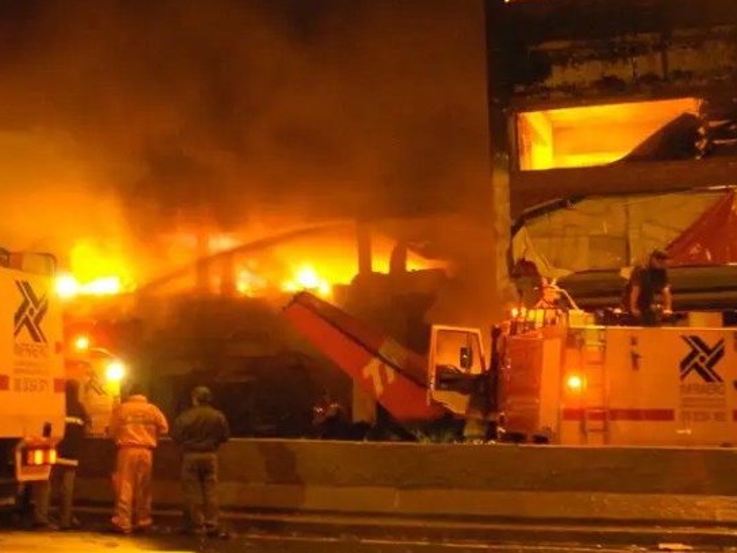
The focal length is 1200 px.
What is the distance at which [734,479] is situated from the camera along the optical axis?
11.4m

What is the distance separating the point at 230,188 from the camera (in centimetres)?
2060

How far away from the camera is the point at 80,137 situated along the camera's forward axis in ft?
67.9

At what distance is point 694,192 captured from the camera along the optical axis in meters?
16.7

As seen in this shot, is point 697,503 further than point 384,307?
No

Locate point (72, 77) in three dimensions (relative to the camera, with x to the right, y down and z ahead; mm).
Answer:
(-5153, -3459, 20841)

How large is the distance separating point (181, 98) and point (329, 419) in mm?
8146

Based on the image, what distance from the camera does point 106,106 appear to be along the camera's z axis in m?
20.8

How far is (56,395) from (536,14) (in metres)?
10.4

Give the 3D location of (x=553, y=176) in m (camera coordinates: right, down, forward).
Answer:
(2.71, -1.47, 17.58)

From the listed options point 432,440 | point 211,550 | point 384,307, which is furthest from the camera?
point 384,307

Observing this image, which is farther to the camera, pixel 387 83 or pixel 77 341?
pixel 387 83

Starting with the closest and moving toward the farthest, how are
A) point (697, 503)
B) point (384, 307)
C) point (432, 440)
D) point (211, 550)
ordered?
point (211, 550) → point (697, 503) → point (432, 440) → point (384, 307)

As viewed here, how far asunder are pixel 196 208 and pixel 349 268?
9.29 ft

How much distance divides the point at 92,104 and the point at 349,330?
29.5 feet

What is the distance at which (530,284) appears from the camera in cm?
1393

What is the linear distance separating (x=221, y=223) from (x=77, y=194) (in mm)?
2465

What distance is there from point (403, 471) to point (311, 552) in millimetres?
2612

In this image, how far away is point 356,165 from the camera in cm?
1995

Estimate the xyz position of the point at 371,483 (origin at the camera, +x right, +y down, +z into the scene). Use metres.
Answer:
(0.03, 2.12, 12.33)

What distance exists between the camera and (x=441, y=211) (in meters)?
19.4

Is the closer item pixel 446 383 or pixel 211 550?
pixel 211 550

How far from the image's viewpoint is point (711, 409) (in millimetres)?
11936
